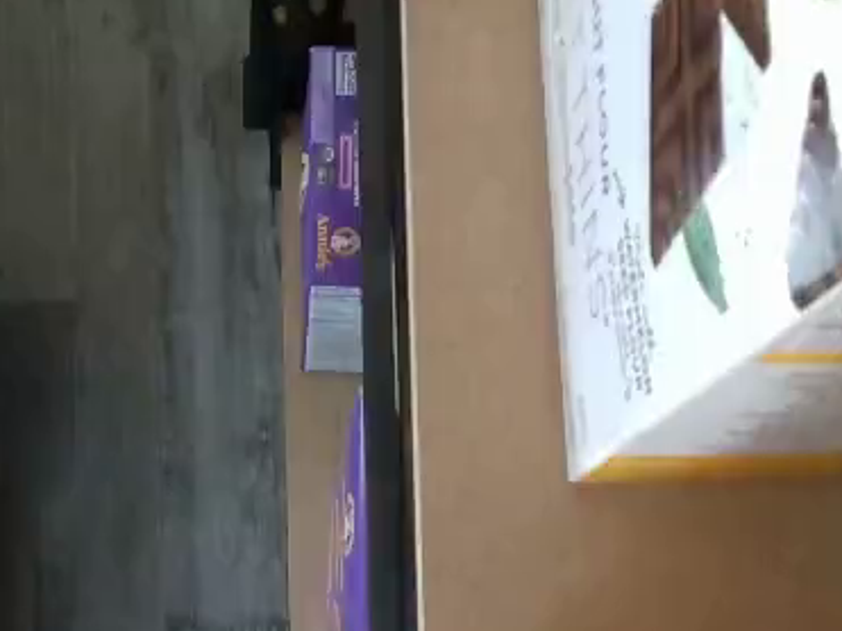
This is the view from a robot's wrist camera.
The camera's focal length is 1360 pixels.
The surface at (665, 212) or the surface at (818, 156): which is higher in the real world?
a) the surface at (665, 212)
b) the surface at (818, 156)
b
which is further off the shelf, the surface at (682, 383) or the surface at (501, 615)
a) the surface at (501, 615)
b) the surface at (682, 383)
b
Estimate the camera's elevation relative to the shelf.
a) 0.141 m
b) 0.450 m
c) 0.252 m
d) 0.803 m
c
